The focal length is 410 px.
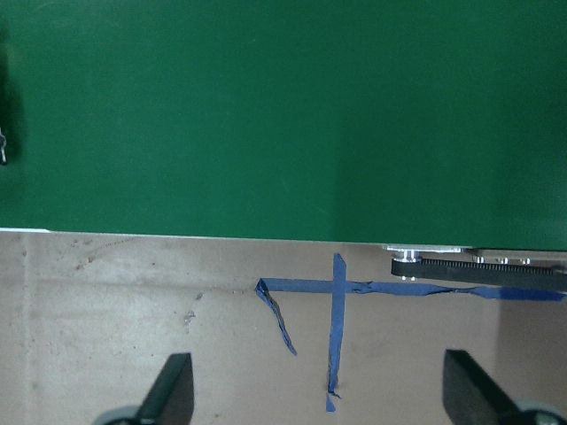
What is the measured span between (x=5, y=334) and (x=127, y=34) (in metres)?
0.264

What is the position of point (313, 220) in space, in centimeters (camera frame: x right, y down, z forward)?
(1.7, 0.5, 25.1)

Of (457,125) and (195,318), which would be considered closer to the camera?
(457,125)

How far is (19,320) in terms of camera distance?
13.28 inches

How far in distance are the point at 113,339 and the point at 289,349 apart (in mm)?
143

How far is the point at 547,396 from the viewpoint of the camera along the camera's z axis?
12.88 inches

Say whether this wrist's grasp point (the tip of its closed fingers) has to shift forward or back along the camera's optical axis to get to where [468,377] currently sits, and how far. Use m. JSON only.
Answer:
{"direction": "back", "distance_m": 0.036}

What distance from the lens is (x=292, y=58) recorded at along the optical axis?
9.70 inches

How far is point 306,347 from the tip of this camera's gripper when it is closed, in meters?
0.178

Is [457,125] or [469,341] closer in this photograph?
[457,125]

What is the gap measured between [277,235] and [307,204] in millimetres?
26

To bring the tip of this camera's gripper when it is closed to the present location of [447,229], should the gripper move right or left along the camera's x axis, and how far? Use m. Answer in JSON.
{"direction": "right", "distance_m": 0.086}

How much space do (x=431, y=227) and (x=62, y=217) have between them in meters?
0.227

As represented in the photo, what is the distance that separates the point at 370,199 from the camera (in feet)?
0.820

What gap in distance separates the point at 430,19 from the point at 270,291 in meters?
0.220

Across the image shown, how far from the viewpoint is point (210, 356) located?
33.4 cm

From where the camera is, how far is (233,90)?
0.249 meters

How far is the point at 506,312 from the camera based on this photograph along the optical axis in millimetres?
324

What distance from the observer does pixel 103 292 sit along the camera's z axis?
0.333 metres

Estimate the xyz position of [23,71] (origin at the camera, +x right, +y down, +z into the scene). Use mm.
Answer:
(-162, -87, 253)

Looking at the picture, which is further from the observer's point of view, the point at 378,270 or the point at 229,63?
the point at 378,270

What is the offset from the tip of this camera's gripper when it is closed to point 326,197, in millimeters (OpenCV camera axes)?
(13, -67, 91)

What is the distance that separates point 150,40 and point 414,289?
0.258 m

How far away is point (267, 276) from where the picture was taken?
1.077 feet

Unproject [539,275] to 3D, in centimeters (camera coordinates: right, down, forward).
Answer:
(15.8, 3.9, 25.6)
